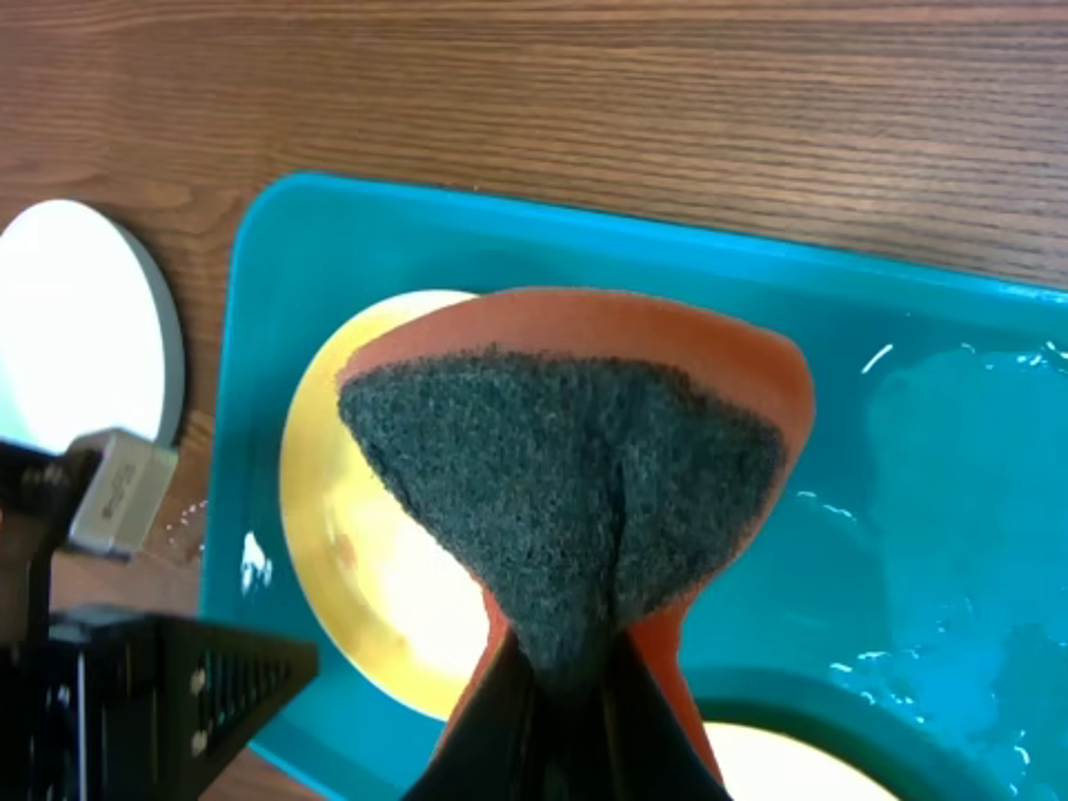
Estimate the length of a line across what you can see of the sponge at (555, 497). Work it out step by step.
True size: about 4.8 cm
Opposite edges: (360, 443), (739, 549)
Apparent size = sqrt((739 - 360)^2 + (549 - 443)^2) = 394 px
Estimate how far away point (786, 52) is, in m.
0.256
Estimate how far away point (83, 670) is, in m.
0.211
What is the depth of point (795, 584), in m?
0.266
